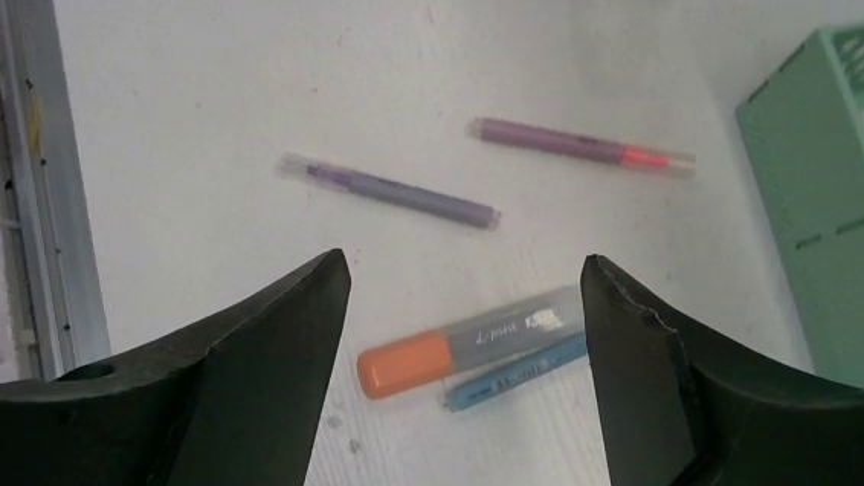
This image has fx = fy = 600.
If a tracker's offset is estimated x minus true x (rightward positive), and it put the estimate on the blue pen seen at (521,370) when the truth was the purple pen seen at (351,179), is the offset negative or positive?
Options: positive | negative
-> positive
To line the purple pen seen at (351,179) up horizontally with the blue pen seen at (521,370) in the image, which way should it slide, left or right?
Options: left | right
-> right
